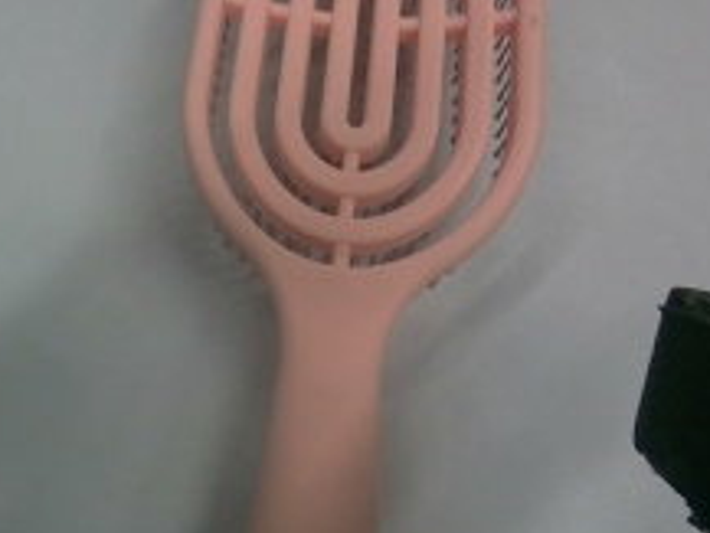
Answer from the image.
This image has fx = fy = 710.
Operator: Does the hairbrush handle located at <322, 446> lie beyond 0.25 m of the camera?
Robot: no
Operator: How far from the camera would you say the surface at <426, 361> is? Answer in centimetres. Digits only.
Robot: 16.7
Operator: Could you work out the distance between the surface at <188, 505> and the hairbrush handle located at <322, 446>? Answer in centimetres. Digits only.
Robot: 3.9
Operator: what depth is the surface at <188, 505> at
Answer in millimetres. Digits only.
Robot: 150
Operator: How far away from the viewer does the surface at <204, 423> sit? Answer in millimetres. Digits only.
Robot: 157
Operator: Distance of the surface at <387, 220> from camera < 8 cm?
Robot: no
